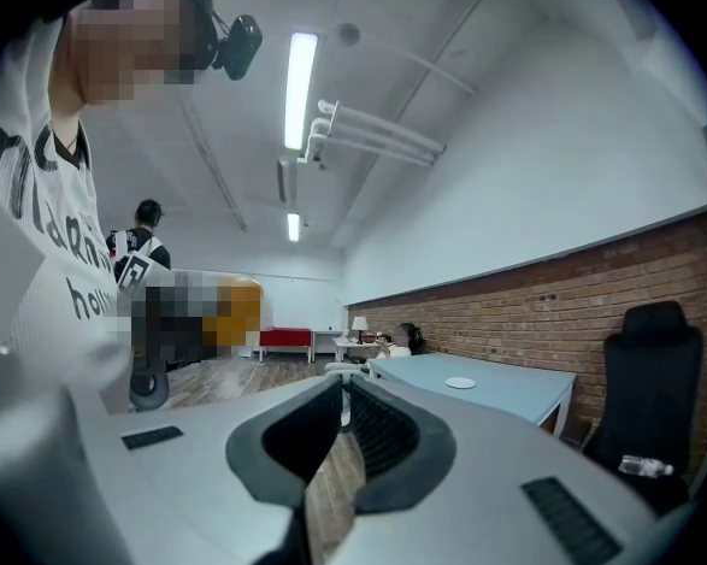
Which is more close to camera, the spot at pixel (492,178) or the spot at pixel (259,189)? Answer in a sentence.
The nearer to the camera, of the spot at pixel (492,178) and the spot at pixel (259,189), is the spot at pixel (492,178).
Looking at this photo, what's the depth of the spot at pixel (293,363)? Answer in a sentence.
Measured from the camera, the spot at pixel (293,363) is 3.76 meters away.
Is it the spot at pixel (340,271) or the spot at pixel (502,171) that's farther from the camera? Answer in a sentence.
Out of the spot at pixel (340,271) and the spot at pixel (502,171), the one further from the camera is the spot at pixel (340,271).
What distance separates the spot at pixel (337,268) from the camera? Answer in a sentence.
The picture puts the spot at pixel (337,268) at a depth of 5.07 meters.
Give me the depth of the spot at pixel (328,327). Answer in a sentence.
The picture puts the spot at pixel (328,327) at a depth of 4.72 meters.
How far is the spot at pixel (340,271) located from the spot at pixel (492,178)? Answer in a sentence.
Measured point to point, the spot at pixel (340,271) and the spot at pixel (492,178) are 4.26 meters apart.
